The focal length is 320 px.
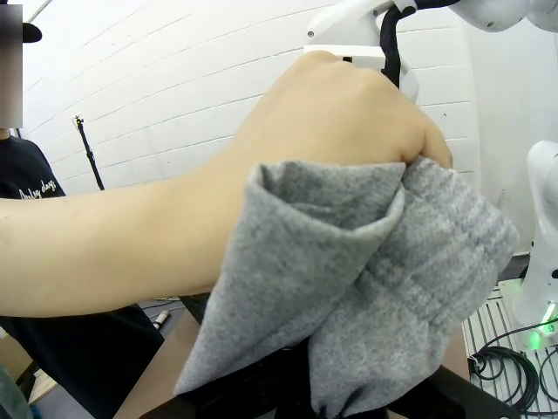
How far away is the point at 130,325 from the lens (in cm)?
58.0

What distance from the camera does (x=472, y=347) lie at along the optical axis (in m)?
0.539

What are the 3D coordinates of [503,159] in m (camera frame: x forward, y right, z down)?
(1.361, 1.189, -0.289)

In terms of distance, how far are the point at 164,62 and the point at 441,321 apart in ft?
6.120

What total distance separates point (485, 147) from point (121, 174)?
2278 mm

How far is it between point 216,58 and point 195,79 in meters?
0.175

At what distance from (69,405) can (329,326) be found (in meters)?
2.074

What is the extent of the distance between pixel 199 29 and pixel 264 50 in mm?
381

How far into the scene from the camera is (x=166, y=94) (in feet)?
5.464

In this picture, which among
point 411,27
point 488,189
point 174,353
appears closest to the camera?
point 174,353

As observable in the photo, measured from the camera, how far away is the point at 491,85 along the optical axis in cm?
121.2

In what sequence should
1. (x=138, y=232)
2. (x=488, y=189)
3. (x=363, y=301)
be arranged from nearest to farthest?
(x=363, y=301)
(x=138, y=232)
(x=488, y=189)

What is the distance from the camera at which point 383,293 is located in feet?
0.261

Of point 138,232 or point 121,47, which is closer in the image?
point 138,232

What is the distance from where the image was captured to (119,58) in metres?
1.601

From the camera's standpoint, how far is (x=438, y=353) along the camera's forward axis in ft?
0.236

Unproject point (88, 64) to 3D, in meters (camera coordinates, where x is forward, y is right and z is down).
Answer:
(1.658, -1.258, -0.988)

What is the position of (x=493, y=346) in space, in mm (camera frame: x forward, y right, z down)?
(517, 452, 279)

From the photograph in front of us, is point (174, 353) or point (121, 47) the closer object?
point (174, 353)

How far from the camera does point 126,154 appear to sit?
193.9 cm

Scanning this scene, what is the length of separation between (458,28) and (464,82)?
10.72 inches

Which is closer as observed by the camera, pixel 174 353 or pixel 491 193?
pixel 174 353

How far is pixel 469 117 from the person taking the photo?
1.331 meters
